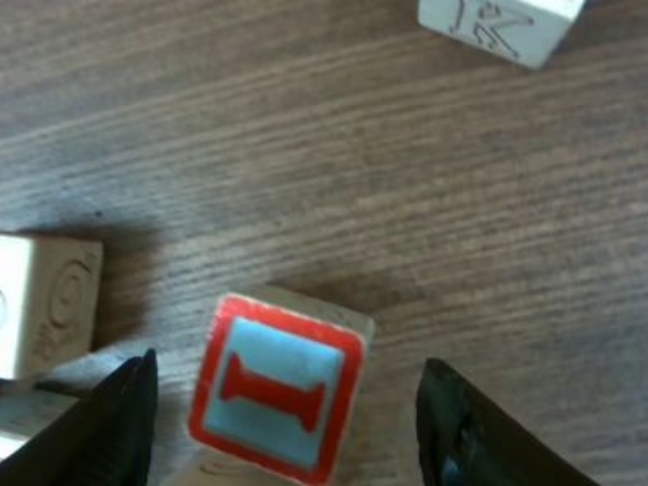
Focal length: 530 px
<question>If the robot grabbed at the view's centre and missed the pale wooden cube @ x=5, y=296, which way should the next attempt move, right or left?</question>
<answer>Left</answer>
<question>Splitting the image down the middle and listing items per half, on which half's list, left or right, does the pale wooden cube @ x=5, y=296 not appear?</question>
<answer>Right</answer>
